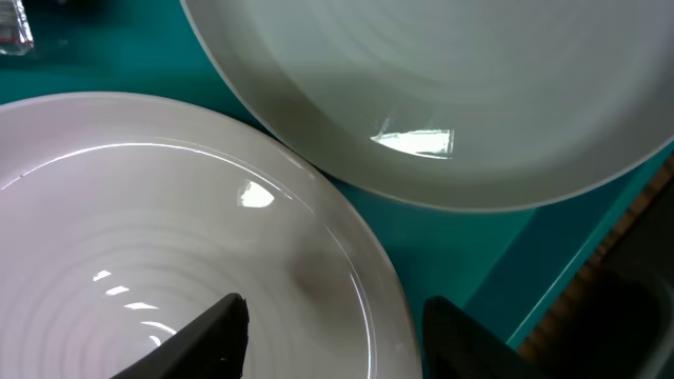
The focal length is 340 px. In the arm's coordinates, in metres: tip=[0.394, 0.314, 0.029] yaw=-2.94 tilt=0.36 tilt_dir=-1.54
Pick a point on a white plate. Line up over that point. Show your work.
White plate: at (166, 212)
Going straight down, the gripper lands at: (330, 291)
Offset right in the picture ≈ -0.054 m
Offset up in the picture ≈ 0.024 m
Picture right, in the arm's axes = (cos(yaw), sin(yaw)) = (cos(-2.94), sin(-2.94)) = (-0.980, -0.200)
Picture up, in the arm's axes = (-sin(yaw), cos(yaw)) = (0.200, -0.980)
Move = offset right * picture right + offset up * picture up = -0.054 * (-0.980, -0.200) + 0.024 * (0.200, -0.980) = (0.058, -0.013) m
Goal = tip + move = (0.394, 0.314) + (0.058, -0.013) = (0.452, 0.301) m
Length of the move = sqrt(0.058^2 + (-0.013)^2) = 0.059 m
Lined up before moving (within 0.02 m)? 0.059 >= 0.02, so no
